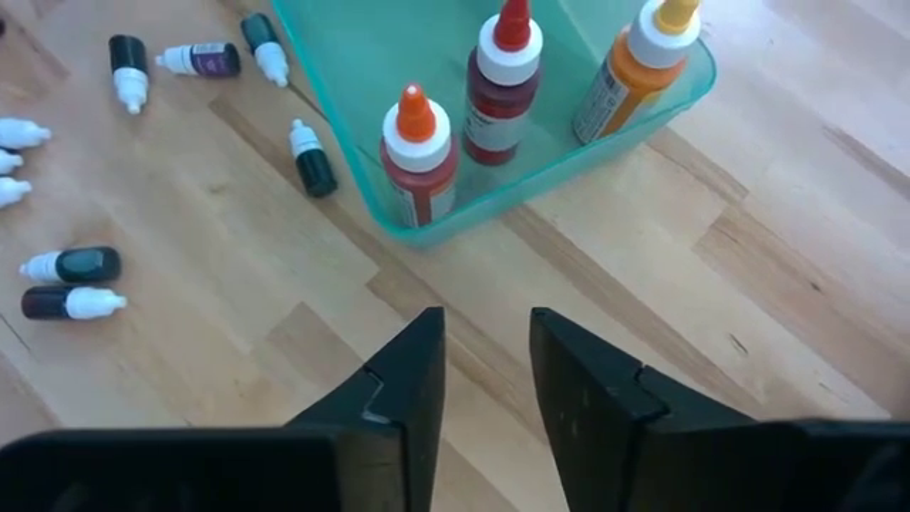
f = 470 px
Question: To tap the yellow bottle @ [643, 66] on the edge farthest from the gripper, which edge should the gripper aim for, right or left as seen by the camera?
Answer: Right

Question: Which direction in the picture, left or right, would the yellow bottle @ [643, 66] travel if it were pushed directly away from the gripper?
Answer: Right

